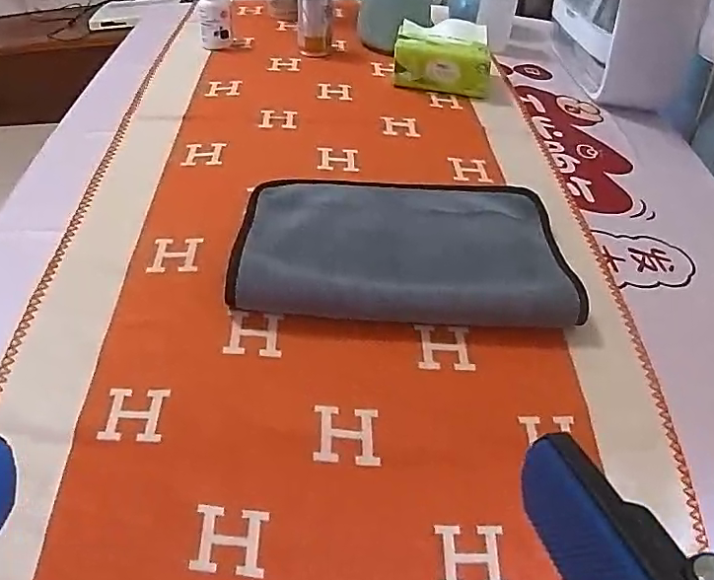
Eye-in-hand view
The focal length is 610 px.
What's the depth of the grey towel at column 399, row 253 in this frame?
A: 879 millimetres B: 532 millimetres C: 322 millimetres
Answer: B
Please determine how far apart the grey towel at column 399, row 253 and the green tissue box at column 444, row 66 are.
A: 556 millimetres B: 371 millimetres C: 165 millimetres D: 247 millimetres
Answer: B
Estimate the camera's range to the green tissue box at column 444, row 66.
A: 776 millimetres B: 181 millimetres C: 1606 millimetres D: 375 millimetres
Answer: A
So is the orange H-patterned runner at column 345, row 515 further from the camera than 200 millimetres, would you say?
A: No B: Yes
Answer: B
